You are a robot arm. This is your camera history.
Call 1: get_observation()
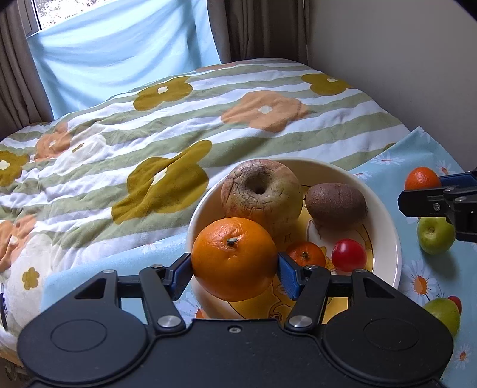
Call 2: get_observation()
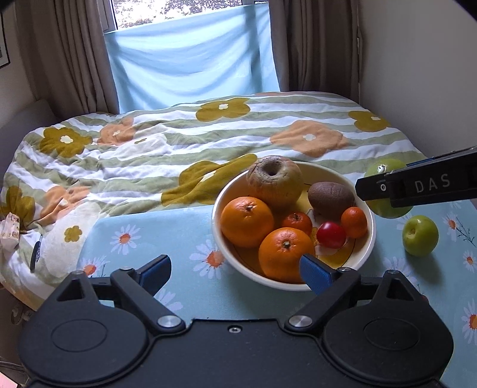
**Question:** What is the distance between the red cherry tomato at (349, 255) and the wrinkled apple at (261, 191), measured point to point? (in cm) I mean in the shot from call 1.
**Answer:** 9.6 centimetres

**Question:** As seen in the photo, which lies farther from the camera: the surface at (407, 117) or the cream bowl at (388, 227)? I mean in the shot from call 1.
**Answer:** the surface at (407, 117)

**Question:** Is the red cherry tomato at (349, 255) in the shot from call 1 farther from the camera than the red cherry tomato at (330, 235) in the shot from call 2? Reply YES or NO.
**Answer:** NO

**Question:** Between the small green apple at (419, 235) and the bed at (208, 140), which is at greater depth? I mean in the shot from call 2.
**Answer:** the bed

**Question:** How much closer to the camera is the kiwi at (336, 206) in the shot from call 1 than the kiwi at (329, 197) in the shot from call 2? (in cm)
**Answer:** 6.4 centimetres

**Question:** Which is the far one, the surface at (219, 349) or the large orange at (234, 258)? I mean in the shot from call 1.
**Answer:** the large orange at (234, 258)

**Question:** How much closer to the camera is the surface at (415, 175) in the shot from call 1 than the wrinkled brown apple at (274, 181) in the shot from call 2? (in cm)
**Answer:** 13.3 centimetres

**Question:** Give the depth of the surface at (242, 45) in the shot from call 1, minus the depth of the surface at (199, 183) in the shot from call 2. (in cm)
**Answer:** 41.9 centimetres

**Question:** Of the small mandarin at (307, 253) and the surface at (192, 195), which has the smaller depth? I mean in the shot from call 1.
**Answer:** the small mandarin at (307, 253)

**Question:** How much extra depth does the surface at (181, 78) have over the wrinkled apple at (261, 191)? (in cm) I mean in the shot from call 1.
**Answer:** 68.3 centimetres

